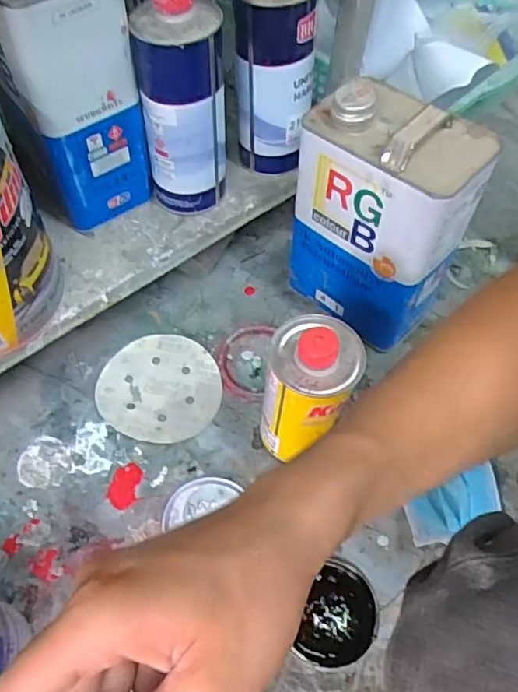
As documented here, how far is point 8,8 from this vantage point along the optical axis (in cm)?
42.9

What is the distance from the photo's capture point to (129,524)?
0.572 metres

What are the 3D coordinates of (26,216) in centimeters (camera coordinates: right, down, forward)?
(-20.2, -11.2, 48.2)

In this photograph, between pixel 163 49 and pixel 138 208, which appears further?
pixel 138 208

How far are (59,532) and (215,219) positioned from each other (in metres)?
0.377

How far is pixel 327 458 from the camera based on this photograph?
0.256 m

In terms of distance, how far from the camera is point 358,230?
0.596m

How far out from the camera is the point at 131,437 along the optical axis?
0.619m

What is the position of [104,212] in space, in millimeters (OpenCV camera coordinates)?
(-172, -147, 624)

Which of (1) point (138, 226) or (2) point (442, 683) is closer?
(2) point (442, 683)

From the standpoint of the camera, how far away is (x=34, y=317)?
21.04 inches

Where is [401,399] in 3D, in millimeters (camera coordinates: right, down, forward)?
(69, 27, 281)

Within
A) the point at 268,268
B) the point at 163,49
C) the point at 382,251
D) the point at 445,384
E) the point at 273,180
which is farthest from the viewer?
the point at 268,268

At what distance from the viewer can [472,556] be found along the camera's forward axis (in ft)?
0.740

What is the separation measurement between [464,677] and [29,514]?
0.499m

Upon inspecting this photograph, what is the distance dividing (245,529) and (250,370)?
1.516 feet

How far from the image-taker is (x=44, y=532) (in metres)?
0.566

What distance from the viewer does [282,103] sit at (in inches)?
24.10

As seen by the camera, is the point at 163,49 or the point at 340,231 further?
the point at 340,231

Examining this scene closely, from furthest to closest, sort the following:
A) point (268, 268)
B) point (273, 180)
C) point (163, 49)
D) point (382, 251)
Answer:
point (268, 268) → point (273, 180) → point (382, 251) → point (163, 49)

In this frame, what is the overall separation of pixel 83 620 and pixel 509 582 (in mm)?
153

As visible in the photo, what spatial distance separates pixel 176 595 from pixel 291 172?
565 millimetres

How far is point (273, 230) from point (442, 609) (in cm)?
64.2
